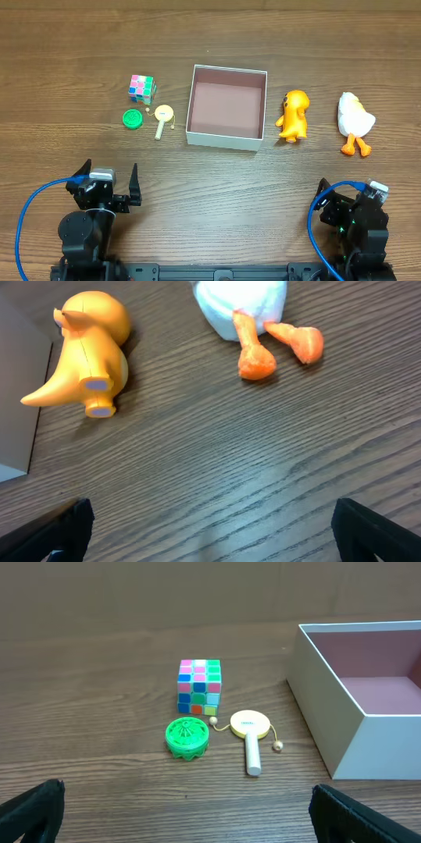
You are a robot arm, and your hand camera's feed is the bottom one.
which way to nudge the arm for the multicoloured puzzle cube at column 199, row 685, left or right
right
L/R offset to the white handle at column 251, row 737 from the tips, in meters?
right: 0.075
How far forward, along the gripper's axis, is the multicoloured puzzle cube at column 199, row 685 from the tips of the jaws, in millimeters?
232
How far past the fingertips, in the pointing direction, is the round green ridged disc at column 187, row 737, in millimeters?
178
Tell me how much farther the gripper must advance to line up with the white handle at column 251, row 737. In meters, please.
0.185
